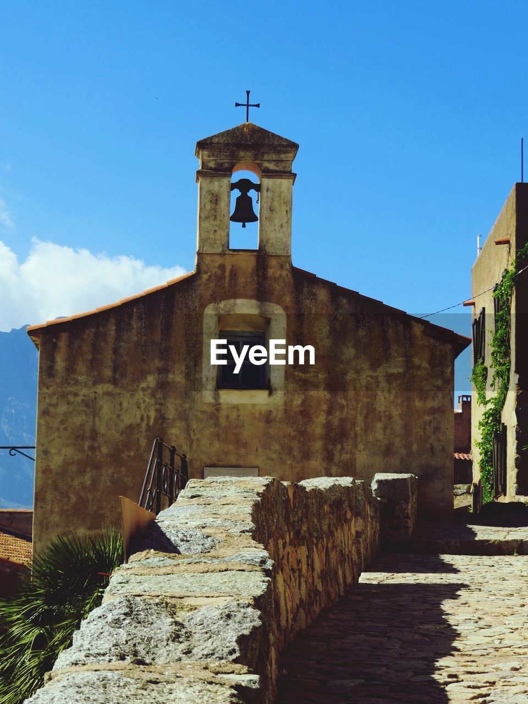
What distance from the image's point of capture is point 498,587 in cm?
727

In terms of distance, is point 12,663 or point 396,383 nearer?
point 12,663

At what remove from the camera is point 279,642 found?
4.23m

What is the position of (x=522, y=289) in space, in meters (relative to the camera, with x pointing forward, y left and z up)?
(16.97, -4.85, 1.18)

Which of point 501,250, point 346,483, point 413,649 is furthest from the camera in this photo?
point 501,250

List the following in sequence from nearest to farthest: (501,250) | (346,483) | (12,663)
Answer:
1. (12,663)
2. (346,483)
3. (501,250)

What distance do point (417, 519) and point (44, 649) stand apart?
325 inches

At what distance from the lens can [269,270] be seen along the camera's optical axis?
571 inches

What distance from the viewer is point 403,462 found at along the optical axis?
552 inches

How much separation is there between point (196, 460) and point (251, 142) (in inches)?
202

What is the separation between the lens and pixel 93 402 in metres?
14.0

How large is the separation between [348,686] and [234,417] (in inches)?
402

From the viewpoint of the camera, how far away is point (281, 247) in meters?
14.6

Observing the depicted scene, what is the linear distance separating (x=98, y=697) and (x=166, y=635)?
63 cm

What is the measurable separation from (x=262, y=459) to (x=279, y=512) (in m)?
9.03

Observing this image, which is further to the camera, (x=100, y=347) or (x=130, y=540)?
(x=100, y=347)

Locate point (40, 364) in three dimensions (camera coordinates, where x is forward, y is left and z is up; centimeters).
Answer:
(1418, 350, -20)

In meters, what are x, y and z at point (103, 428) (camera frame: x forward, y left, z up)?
(13.95, 2.47, -1.18)

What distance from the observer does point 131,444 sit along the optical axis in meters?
13.9

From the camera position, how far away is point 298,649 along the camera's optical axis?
4613 mm

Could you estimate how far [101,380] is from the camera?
14031 mm

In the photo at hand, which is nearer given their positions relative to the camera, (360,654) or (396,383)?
(360,654)

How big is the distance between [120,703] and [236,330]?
12693 millimetres
